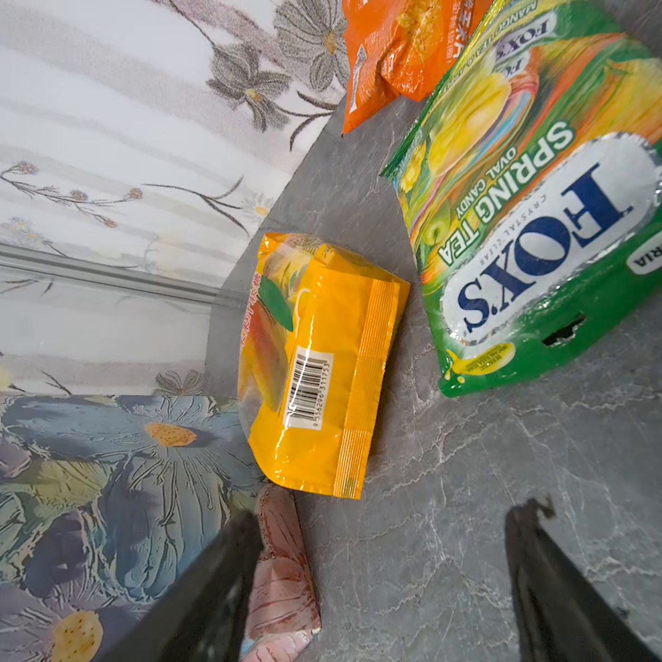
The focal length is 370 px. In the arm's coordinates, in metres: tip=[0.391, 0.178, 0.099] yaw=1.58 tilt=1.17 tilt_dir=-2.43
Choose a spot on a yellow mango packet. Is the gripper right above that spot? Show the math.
Yellow mango packet: at (325, 307)
Spot straight below the gripper: (572, 509)
Offset right in the image ≈ -0.090 m
Offset up in the image ≈ 0.091 m
Image right, in the arm's axes = (cos(yaw), sin(yaw)) = (cos(1.58), sin(1.58)) = (-0.009, 1.000)
Image up, in the arm's axes = (-sin(yaw), cos(yaw)) = (-1.000, -0.009)
Move = offset right × image right + offset up × image up = -0.090 × (-0.009, 1.000) + 0.091 × (-1.000, -0.009) = (-0.090, -0.091) m
Goal = tip + move = (0.391, 0.178) + (-0.090, -0.091) = (0.301, 0.087) m
Distance to move = √((-0.090)² + (-0.091)²) = 0.128 m
Lined up (within 0.02 m)? 0.128 ≥ 0.02, so no
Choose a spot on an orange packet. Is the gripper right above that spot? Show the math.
Orange packet: at (406, 37)
Spot straight below the gripper: (572, 509)
Offset right in the image ≈ -0.048 m
Offset up in the image ≈ 0.254 m
Image right, in the arm's axes = (cos(yaw), sin(yaw)) = (cos(1.58), sin(1.58)) = (-0.009, 1.000)
Image up, in the arm's axes = (-sin(yaw), cos(yaw)) = (-1.000, -0.009)
Move = offset right × image right + offset up × image up = -0.048 × (-0.009, 1.000) + 0.254 × (-1.000, -0.009) = (-0.254, -0.050) m
Goal = tip + move = (0.391, 0.178) + (-0.254, -0.050) = (0.137, 0.128) m
Distance to move = √((-0.254)² + (-0.050)²) = 0.259 m
Lined up (within 0.02 m)? 0.259 ≥ 0.02, so no
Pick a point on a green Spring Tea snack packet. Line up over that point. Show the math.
Green Spring Tea snack packet: at (568, 171)
Spot straight below the gripper: (572, 509)
Offset right in the image ≈ 0.035 m
Offset up in the image ≈ 0.107 m
Image right, in the arm's axes = (cos(yaw), sin(yaw)) = (cos(1.58), sin(1.58)) = (-0.009, 1.000)
Image up, in the arm's axes = (-sin(yaw), cos(yaw)) = (-1.000, -0.009)
Move = offset right × image right + offset up × image up = 0.035 × (-0.009, 1.000) + 0.107 × (-1.000, -0.009) = (-0.107, 0.034) m
Goal = tip + move = (0.391, 0.178) + (-0.107, 0.034) = (0.284, 0.212) m
Distance to move = √((-0.107)² + 0.034²) = 0.112 m
Already lined up (within 0.02 m)? 0.112 ≥ 0.02, so no
